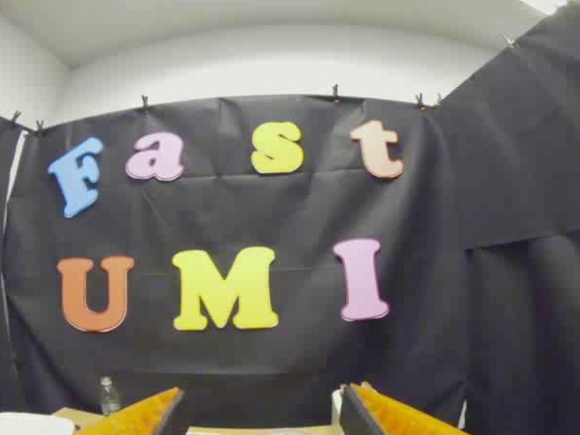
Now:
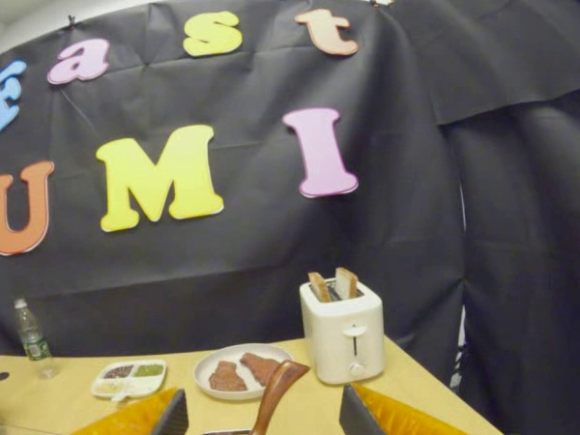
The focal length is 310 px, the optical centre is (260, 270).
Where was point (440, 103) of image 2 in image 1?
[468, 226]
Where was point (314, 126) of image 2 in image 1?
[359, 256]
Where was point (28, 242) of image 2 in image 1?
[106, 324]
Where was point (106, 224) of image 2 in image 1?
[178, 324]
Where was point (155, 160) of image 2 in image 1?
[223, 275]
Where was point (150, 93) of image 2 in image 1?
[221, 206]
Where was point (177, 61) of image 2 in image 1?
[245, 176]
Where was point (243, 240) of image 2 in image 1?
[291, 350]
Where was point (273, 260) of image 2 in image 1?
[313, 368]
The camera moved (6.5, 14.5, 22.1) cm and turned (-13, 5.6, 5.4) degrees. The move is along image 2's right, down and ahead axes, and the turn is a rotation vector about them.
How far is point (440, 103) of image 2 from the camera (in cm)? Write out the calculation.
Same point in image 1: (468, 226)
Lens distortion: too large to triangulate
Depth ≈ 75.5 cm
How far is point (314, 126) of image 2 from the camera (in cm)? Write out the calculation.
Same point in image 1: (359, 256)
Lens distortion: too large to triangulate
Depth ≈ 78.5 cm
